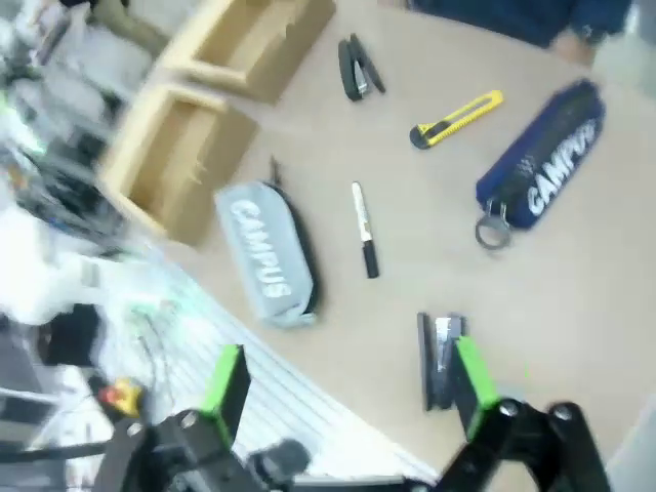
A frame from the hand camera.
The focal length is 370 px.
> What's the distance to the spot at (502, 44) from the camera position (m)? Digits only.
0.457
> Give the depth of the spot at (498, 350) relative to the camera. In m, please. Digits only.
0.395
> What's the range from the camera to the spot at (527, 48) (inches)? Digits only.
17.3
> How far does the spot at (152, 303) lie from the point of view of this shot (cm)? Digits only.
83.9
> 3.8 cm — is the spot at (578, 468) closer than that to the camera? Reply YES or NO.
NO
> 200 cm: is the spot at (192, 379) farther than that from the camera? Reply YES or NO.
NO
